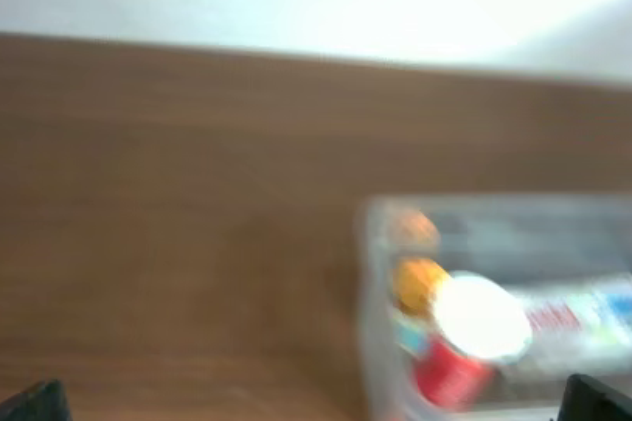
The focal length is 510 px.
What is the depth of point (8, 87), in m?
0.50
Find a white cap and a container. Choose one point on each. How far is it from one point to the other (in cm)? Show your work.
White cap: pixel (482, 323), depth: about 19.6 cm
Container: pixel (524, 240), depth: about 32.1 cm
Difference in the image plane: about 7.3 cm
Depth difference = 32.1 - 19.6 = 12.5 cm
Total distance = sqrt(difference in the image plane^2 + depth difference^2) = sqrt(7.3^2 + 12.5^2) = 14.5 cm
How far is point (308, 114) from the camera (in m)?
0.51
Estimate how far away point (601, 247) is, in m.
0.34
